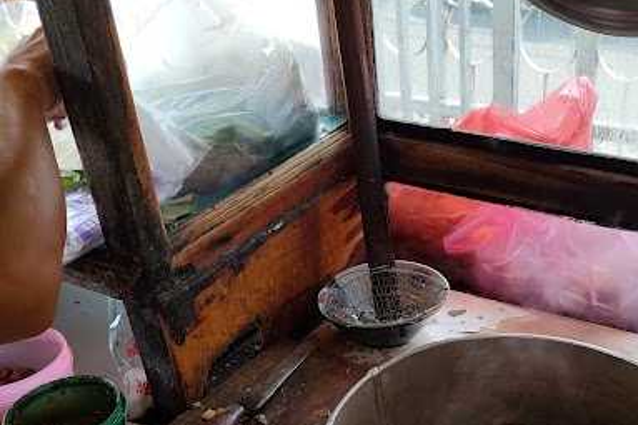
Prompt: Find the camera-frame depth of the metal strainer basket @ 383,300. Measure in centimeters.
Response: The camera is 111.8 centimeters from the metal strainer basket @ 383,300.

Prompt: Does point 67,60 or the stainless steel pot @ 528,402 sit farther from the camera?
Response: My answer is the stainless steel pot @ 528,402.

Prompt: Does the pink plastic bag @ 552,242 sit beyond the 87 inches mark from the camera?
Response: No

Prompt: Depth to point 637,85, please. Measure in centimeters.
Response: Roughly 142.8 centimeters.

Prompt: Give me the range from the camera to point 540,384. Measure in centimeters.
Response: I'd say 107.4 centimeters.

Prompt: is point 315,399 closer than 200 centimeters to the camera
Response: Yes

